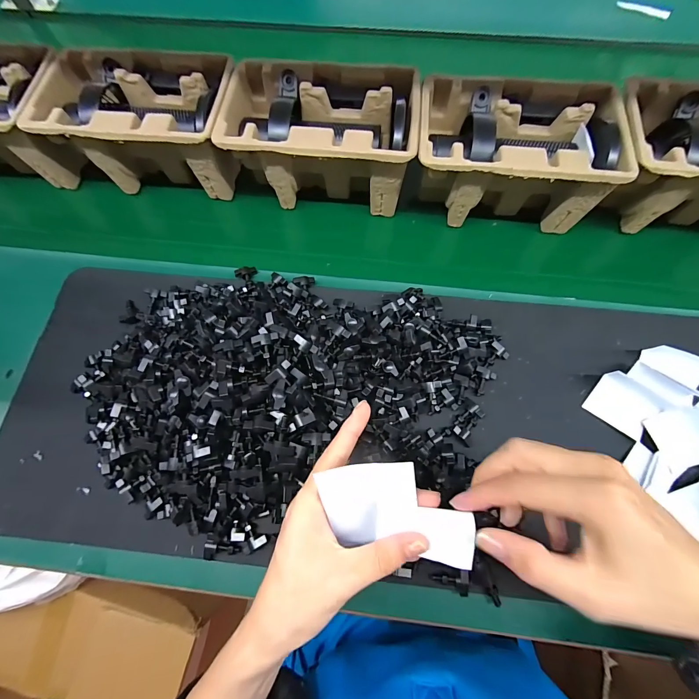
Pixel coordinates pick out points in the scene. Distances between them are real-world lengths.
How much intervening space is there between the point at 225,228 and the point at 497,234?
0.390 meters

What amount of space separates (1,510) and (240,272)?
346 millimetres

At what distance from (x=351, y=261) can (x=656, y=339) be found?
1.309 ft

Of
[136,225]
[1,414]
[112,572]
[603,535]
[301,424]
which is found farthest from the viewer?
[136,225]

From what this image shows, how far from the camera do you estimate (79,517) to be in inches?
13.35

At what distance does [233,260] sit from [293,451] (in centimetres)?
34.8

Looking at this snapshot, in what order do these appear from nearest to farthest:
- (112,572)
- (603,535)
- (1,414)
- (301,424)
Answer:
(603,535) → (301,424) → (112,572) → (1,414)

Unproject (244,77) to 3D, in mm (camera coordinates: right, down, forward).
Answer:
(-129, -333, 411)

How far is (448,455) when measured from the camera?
333mm

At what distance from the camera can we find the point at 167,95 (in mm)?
442

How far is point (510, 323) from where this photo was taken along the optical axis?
0.392 m

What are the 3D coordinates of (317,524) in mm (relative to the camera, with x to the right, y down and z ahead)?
(-20, 108, 208)

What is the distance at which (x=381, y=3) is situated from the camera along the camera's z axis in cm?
83.3

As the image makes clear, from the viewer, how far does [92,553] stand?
32.9 centimetres

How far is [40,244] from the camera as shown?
1.564 ft

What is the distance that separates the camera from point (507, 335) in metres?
0.389

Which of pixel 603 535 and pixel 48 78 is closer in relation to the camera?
pixel 603 535

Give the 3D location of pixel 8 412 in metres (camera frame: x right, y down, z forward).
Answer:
(-0.378, 0.070, 0.372)

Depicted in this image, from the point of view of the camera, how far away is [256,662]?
19.6 cm

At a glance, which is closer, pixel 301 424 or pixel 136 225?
pixel 301 424

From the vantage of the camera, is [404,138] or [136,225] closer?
[404,138]

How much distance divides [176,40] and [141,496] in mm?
1064

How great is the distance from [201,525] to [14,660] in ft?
2.089
